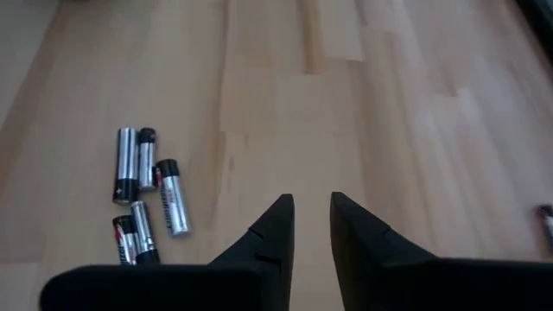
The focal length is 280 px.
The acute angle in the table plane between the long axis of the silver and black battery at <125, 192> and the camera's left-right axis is 82°.
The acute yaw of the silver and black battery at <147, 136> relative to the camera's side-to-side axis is 80°.
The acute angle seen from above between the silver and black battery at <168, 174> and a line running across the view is 70°.
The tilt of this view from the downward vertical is 28°.
